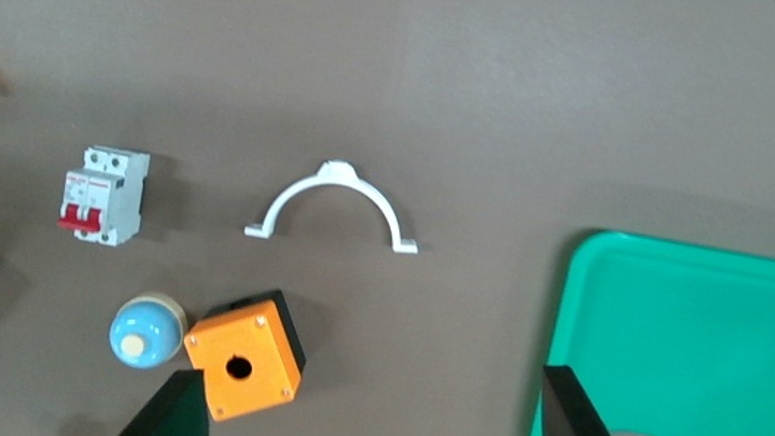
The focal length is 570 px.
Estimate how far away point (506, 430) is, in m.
0.544
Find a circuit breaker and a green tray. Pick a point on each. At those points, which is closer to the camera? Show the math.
Circuit breaker: pixel (102, 201), depth ≈ 44.7 cm
Green tray: pixel (740, 358), depth ≈ 53.4 cm
Comparison: 44.7 < 53.4
Answer: circuit breaker
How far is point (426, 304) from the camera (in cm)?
52.6
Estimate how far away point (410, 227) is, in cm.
51.7
